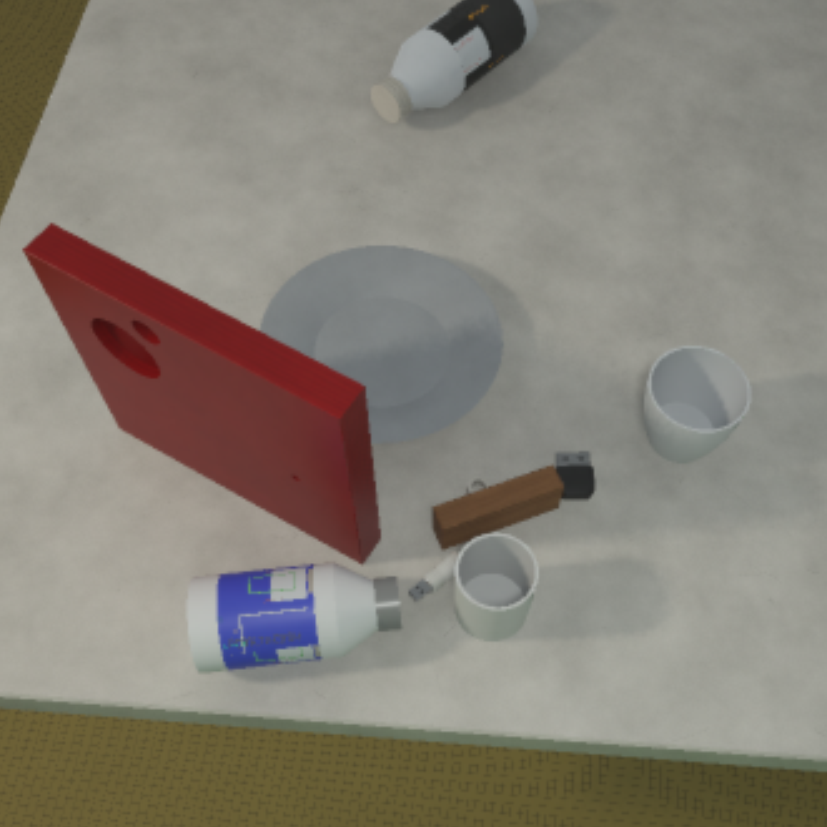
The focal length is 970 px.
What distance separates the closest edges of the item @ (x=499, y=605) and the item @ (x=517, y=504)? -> roughly 2 cm
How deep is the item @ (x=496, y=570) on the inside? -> roughly 5 cm
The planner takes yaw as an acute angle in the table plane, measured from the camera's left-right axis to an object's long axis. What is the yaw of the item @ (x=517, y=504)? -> roughly 21 deg
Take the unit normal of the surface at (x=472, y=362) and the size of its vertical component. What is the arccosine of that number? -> roughly 21 deg
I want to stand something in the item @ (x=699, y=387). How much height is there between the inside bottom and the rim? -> roughly 5 cm
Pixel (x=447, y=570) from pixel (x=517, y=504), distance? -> roughly 6 cm
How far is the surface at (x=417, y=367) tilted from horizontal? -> roughly 0 deg
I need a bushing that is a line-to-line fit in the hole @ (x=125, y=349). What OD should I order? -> roughly 4 cm
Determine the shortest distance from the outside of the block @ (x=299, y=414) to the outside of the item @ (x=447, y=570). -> roughly 3 cm
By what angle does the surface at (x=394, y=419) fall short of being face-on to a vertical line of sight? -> roughly 22 deg
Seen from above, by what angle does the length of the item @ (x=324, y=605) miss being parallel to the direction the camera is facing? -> roughly 86 deg
